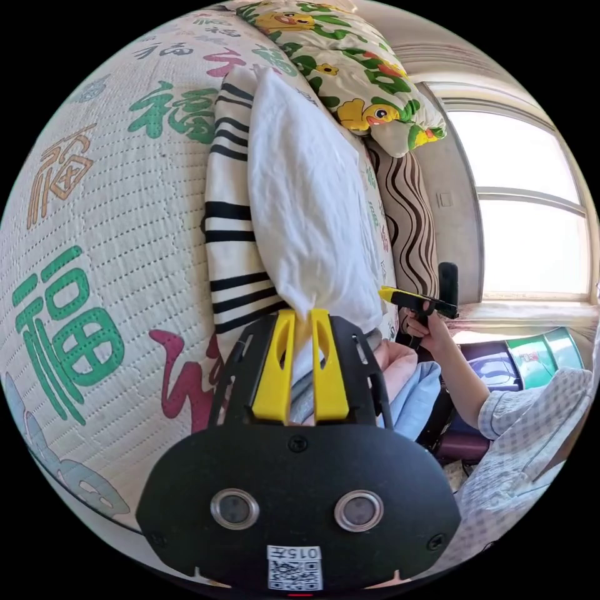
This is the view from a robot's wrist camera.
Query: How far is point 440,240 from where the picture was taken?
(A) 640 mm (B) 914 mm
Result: (B) 914 mm
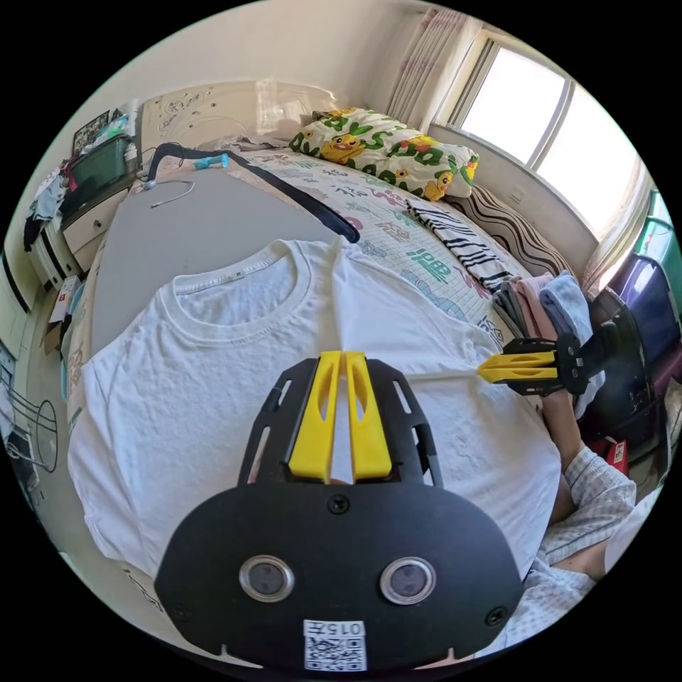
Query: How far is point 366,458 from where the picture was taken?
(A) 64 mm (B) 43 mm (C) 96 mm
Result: (A) 64 mm
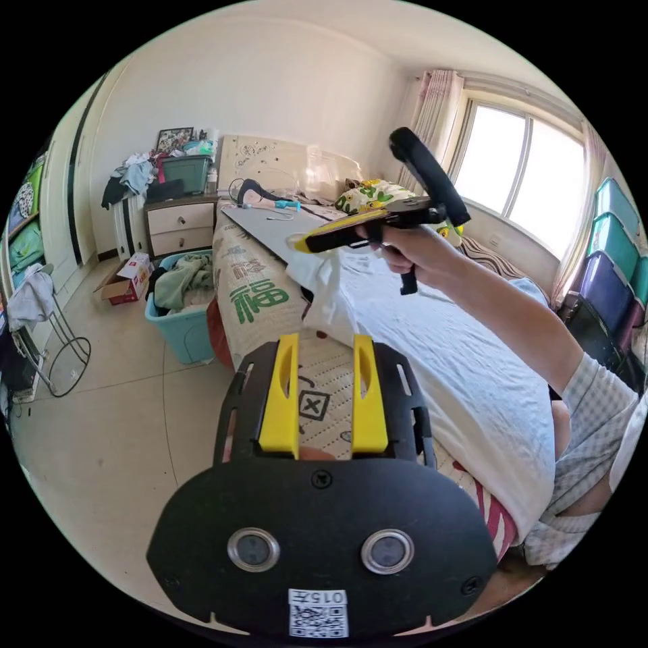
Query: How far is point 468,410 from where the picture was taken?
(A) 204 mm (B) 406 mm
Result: (A) 204 mm
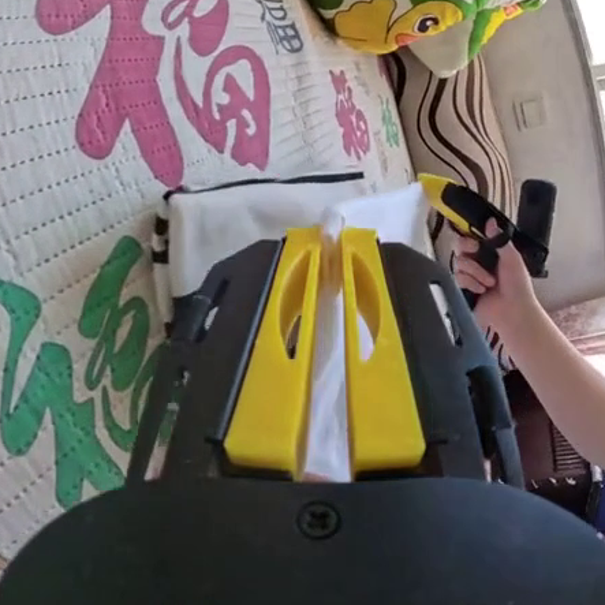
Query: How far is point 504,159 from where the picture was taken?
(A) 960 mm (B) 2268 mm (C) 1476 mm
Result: (A) 960 mm
